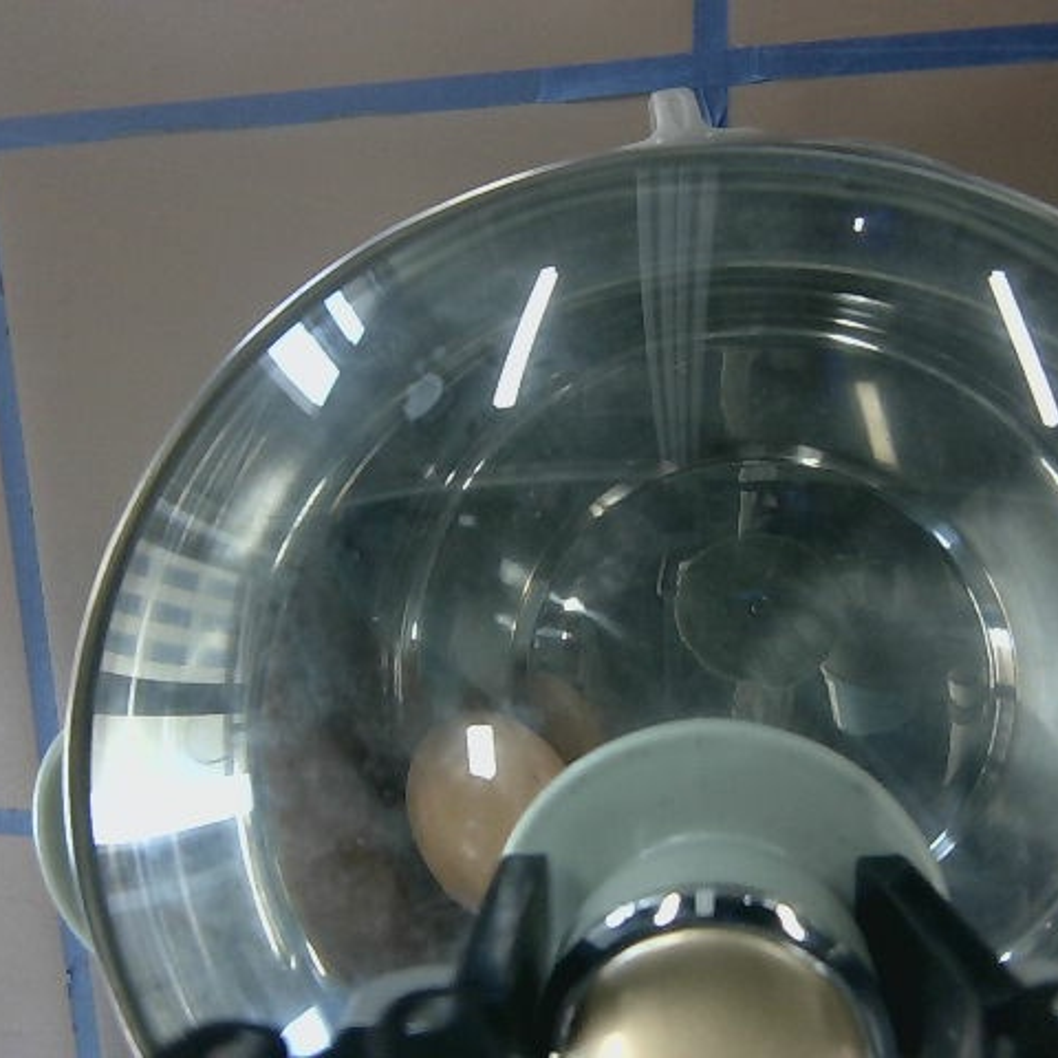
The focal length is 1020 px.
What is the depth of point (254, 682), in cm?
21.8
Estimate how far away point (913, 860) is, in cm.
15.9
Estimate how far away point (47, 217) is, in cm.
33.1
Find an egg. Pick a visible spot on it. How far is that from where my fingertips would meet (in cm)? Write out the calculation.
Where the fingertips would meet: pixel (704, 905), depth ≈ 16.0 cm
Egg: pixel (481, 765), depth ≈ 25.5 cm
Forward = object depth - fingertip depth = 25.5 - 16.0 = 9.5 cm
Right of the fingertips ≈ -4.9 cm
Down from the fingertips ≈ 0.1 cm
Distance = sqrt(forward^2 + right^2 + down^2) = sqrt(9.5^2 + (-4.9)^2 + 0.1^2) = 10.7 cm
